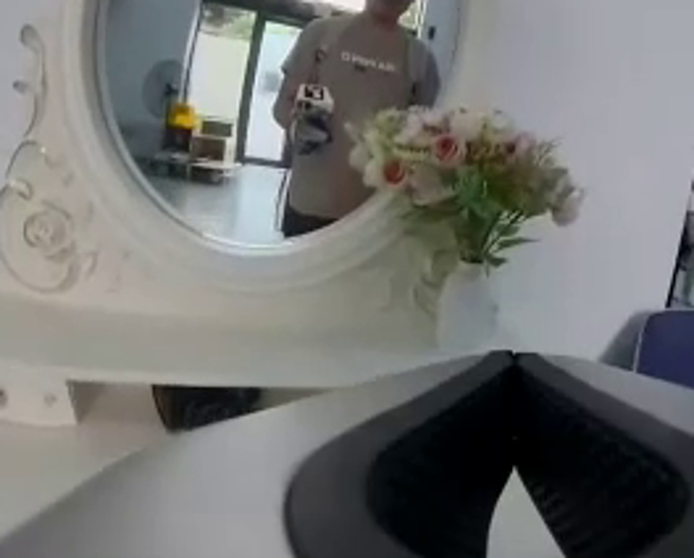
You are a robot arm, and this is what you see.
- viewer distance to the spot at column 300, row 153: 19.9 inches
- estimated depth of the spot at column 216, row 364: 18.5 inches
- estimated depth of the spot at column 382, row 114: 19.0 inches
- viewer distance to the spot at column 650, row 40: 19.2 inches
- depth of the spot at column 435, row 327: 20.4 inches
- viewer distance to the spot at column 406, row 275: 21.7 inches
